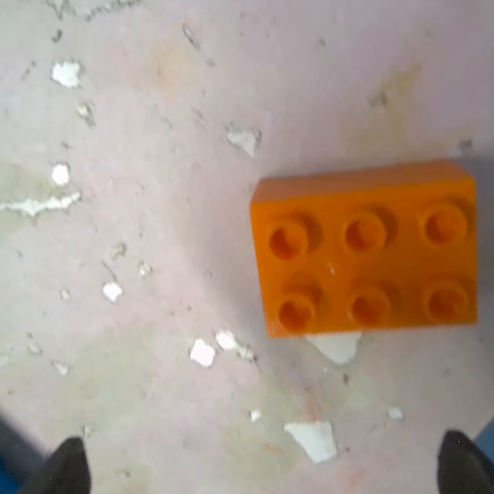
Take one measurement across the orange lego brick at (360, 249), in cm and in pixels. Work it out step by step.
Real size ≈ 4.7 cm
Opposite edges: (256, 258), (478, 240)
Apparent size = √((478 − 256)² + (258 − 240)²) = 223 px
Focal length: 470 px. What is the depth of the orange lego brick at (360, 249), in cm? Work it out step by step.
Distance = focal length × real size / apparent size = 470 × 4.7 / 223 = 9.9 cm
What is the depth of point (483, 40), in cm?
10.7
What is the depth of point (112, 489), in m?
0.15
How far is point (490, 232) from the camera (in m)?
0.12
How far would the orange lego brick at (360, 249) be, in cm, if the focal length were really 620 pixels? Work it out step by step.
Distance = focal length × real size / apparent size = 620 × 4.7 / 223 = 13.1 cm
